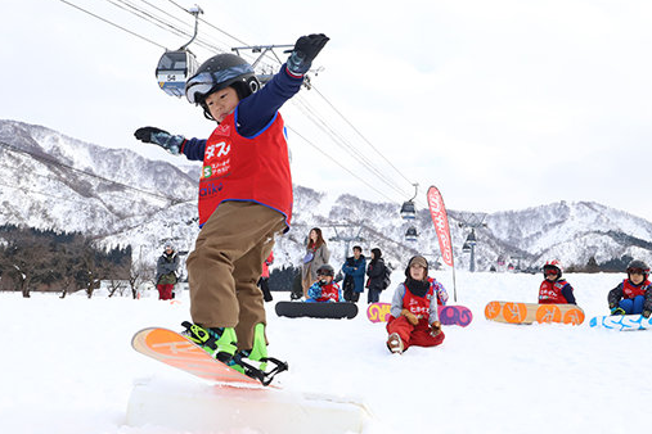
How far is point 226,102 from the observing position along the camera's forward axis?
3.14 metres

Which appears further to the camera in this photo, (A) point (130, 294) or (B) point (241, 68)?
(A) point (130, 294)

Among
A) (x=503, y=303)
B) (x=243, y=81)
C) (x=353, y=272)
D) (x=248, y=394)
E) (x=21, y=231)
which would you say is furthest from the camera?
(x=21, y=231)

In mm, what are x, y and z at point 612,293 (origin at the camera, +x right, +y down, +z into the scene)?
(4277, 1142, 9189)

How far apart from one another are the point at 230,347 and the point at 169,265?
36.7 feet

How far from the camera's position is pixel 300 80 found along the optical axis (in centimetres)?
269

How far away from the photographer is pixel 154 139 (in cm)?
374

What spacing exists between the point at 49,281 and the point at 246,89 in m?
69.0

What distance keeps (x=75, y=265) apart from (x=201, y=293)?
70564mm

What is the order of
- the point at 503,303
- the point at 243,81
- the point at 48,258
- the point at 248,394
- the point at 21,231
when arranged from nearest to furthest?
1. the point at 248,394
2. the point at 243,81
3. the point at 503,303
4. the point at 48,258
5. the point at 21,231

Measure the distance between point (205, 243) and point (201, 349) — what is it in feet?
1.69

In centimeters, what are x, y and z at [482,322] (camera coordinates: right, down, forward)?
(256, 174, 990)

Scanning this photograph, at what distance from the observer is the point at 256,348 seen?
3.03 m

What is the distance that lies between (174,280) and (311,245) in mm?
4155

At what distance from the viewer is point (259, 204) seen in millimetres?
2821

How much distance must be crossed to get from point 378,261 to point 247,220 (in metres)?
9.73

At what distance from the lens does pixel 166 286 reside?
1359 centimetres

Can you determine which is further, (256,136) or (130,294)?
(130,294)

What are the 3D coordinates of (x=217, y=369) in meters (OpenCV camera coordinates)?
(-0.47, 0.67, 2.56)

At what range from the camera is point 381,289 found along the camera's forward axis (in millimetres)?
12144

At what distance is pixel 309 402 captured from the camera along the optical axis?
2.57 metres

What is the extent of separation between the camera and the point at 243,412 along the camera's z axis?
2528mm

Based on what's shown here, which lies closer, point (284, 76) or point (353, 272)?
point (284, 76)
